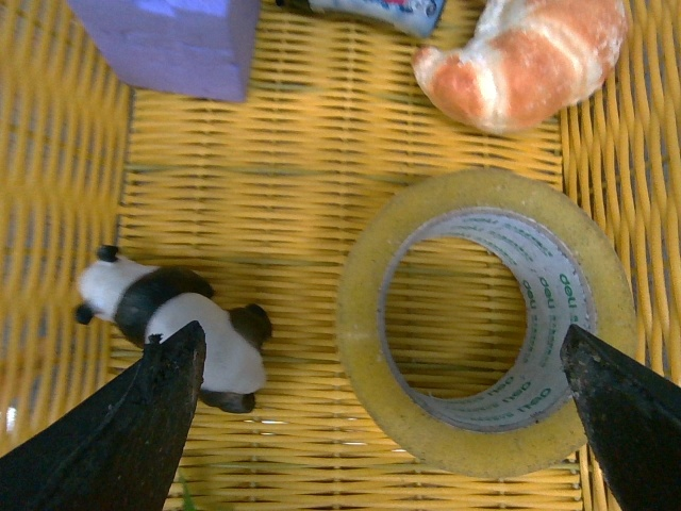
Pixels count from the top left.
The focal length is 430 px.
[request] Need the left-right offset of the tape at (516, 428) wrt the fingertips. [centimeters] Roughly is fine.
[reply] Right by 5cm
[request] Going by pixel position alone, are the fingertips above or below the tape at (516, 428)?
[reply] Above
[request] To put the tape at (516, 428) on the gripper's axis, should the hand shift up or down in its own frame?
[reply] Down
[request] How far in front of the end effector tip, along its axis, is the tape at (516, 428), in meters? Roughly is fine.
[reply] 0.02m
